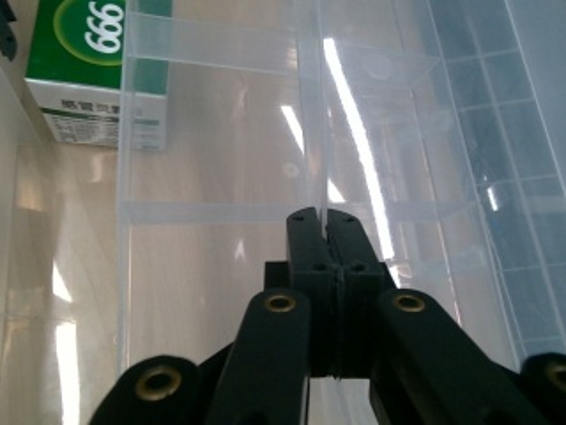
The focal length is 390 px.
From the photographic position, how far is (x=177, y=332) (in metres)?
0.276

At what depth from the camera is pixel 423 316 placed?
0.069 metres

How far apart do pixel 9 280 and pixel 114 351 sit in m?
0.082

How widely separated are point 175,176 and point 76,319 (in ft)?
0.397

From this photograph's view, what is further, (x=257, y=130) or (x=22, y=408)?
(x=257, y=130)

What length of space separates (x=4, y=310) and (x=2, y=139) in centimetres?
11.9

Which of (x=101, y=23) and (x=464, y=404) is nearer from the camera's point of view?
(x=464, y=404)

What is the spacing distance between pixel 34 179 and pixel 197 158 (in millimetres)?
114

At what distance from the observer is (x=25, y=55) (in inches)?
11.38

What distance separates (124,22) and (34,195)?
0.134 meters

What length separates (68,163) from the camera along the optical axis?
11.12 inches

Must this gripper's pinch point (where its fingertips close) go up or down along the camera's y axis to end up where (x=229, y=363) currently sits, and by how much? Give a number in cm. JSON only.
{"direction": "down", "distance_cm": 1.7}

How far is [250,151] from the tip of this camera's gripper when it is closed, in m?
0.212

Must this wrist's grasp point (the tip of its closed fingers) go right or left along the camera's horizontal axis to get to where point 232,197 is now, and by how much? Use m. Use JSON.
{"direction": "left", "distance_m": 0.050}

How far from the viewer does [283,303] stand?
0.075 m

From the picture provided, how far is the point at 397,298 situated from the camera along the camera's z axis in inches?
2.94

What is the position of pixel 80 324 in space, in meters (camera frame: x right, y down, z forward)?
(-0.136, 0.075, 0.258)

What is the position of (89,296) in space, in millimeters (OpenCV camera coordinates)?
(-133, 58, 264)

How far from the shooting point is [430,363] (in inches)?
2.27

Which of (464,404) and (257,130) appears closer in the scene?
(464,404)

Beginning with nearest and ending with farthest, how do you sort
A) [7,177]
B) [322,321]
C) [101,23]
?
[322,321], [101,23], [7,177]

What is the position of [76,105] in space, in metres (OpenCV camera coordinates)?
(-0.127, -0.066, 0.237)

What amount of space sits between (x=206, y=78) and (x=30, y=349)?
0.233 meters

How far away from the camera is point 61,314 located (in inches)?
10.09

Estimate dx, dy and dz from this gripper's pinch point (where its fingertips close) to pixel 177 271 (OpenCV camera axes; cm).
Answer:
(-8.8, 3.7, 17.3)

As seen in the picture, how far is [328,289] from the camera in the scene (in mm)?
82

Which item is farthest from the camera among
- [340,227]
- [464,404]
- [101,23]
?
[101,23]
